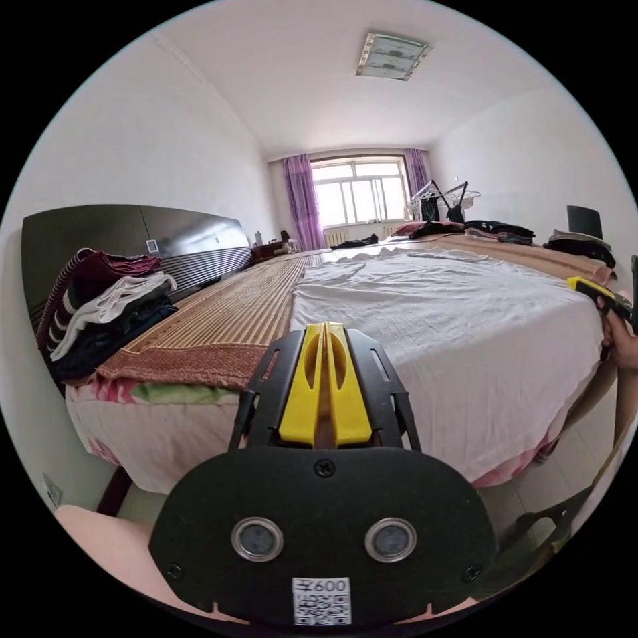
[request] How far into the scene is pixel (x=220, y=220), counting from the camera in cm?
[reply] About 188 centimeters
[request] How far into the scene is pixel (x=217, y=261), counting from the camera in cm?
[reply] About 175 centimeters
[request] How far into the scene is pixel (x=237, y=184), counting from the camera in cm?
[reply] About 233 centimeters
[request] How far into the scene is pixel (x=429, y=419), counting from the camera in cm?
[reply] About 14 centimeters
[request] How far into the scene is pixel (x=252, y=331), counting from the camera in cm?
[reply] About 29 centimeters
